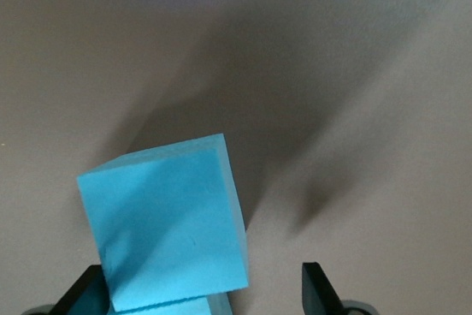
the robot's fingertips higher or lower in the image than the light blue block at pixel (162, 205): Lower
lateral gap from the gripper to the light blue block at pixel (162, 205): Left: 0.015 metres
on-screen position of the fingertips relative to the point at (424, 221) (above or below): Below
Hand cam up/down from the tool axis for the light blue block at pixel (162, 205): Up
